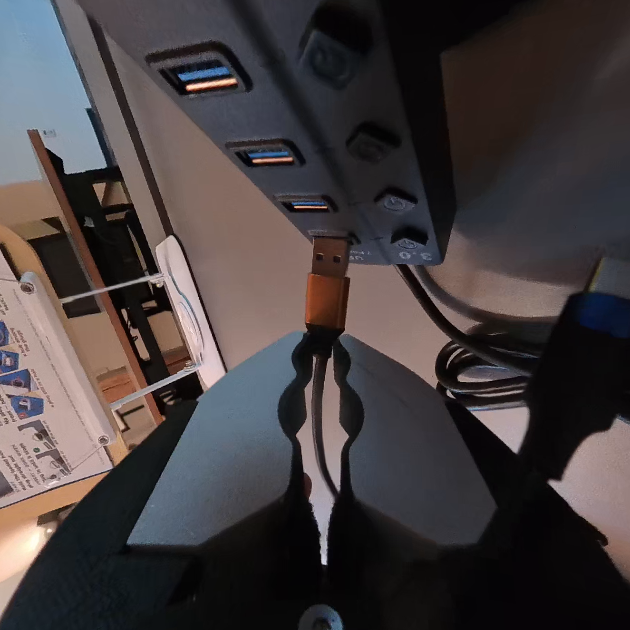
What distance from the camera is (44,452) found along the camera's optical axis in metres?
0.451

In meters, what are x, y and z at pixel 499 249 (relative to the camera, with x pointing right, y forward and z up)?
(0.061, 0.129, 0.020)

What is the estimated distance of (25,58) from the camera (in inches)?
155.88

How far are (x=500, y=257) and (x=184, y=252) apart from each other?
16.20 inches

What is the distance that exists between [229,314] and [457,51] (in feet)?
1.045

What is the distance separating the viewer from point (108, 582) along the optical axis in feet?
0.177

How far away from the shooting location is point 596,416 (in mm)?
67

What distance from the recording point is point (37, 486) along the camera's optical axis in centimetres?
45.4

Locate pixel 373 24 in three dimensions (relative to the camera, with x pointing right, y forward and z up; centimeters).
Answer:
(0.8, 6.0, 4.0)

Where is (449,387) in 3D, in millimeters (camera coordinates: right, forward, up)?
(55, 152, -31)

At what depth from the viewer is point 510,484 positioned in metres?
0.068

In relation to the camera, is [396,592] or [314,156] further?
[314,156]

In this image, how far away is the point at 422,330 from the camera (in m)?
0.169

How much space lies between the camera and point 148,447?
8.0 cm

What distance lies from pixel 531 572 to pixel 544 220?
3.79 inches

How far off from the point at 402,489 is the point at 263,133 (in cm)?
7.8

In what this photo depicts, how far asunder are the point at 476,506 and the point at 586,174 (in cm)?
9.0

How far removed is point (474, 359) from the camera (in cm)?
14.8

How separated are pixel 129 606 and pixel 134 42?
0.090 meters
